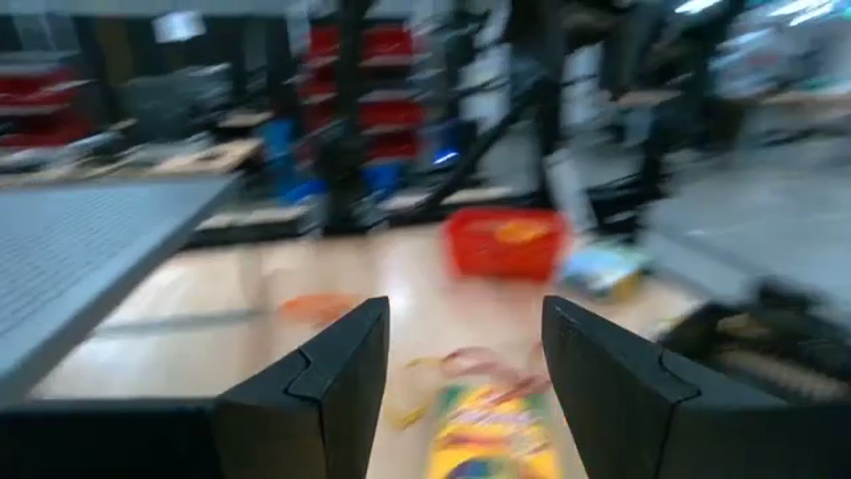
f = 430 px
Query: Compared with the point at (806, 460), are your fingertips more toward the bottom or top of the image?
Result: Top.
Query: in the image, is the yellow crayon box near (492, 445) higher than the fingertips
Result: No.
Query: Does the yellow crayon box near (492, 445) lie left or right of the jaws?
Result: Right.
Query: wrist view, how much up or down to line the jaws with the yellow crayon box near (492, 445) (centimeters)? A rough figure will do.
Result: Down by 15 centimeters.
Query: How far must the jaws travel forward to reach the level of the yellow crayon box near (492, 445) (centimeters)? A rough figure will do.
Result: 11 centimeters.
